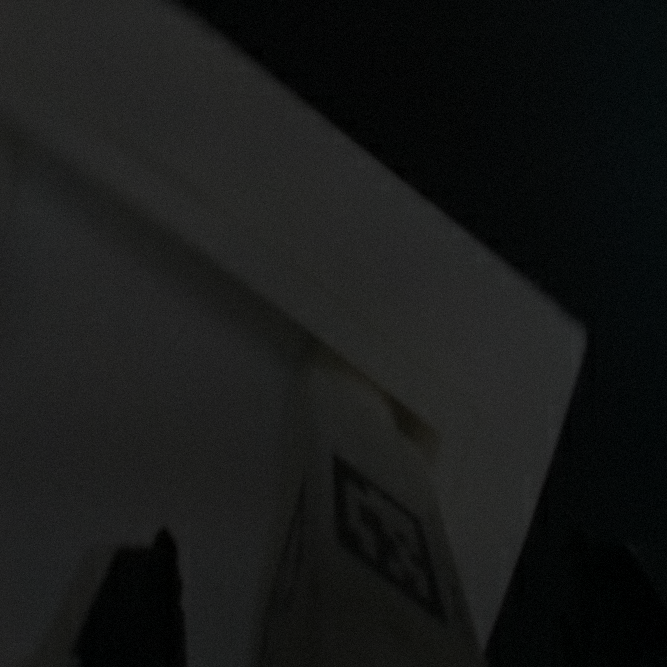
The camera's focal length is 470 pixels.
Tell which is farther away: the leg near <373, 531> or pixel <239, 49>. pixel <239, 49>
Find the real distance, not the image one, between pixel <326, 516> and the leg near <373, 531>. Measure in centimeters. ~1 cm
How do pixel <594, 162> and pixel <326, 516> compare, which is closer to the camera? pixel <326, 516>
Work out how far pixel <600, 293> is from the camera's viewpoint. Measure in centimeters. ~15 cm
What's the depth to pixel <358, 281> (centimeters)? ~11 cm
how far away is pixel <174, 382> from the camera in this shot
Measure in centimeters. ~14 cm
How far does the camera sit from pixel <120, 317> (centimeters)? ~14 cm
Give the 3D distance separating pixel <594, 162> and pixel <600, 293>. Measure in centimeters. ~2 cm
